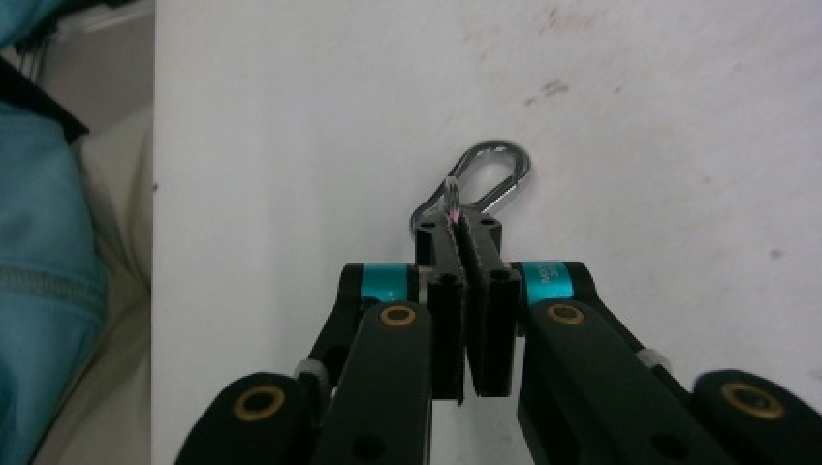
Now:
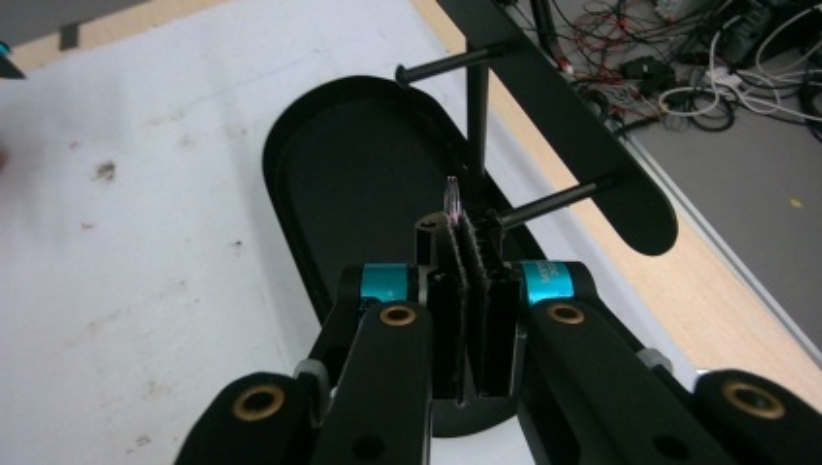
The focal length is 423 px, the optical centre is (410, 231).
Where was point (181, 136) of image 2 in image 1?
out of view
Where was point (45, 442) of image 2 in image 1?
[378, 81]
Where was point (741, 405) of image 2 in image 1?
on the gripper
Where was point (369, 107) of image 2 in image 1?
out of view
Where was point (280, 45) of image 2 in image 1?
out of view
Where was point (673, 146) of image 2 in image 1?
out of view
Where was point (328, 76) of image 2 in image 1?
out of view
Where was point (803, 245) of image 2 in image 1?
out of view
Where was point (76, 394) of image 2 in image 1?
[419, 22]
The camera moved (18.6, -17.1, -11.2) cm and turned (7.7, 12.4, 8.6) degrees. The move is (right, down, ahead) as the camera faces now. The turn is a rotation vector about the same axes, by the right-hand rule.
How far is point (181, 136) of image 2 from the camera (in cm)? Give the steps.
In image 1: out of view, so can't triangulate
Depth ~ 38.6 cm
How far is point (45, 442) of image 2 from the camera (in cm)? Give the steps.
In image 1: (378, 81)
Lens distortion: small
Corrected for the turn = (378, 81) rotated by (-7.7, -12.4, -8.6) degrees = (268, 151)
Disparity in y = 151 - 442 = -291 px
Pixels from centre = 151 - 231 = -80 px
Depth = (focal length * move down - pixels from centre * move ahead) / disparity = (423 * (-17.1) - (-80) * (-11.2)) / (-291) = (-7233.3 - 896) / (-291) = -8129.3 / (-291) = 27.9 cm
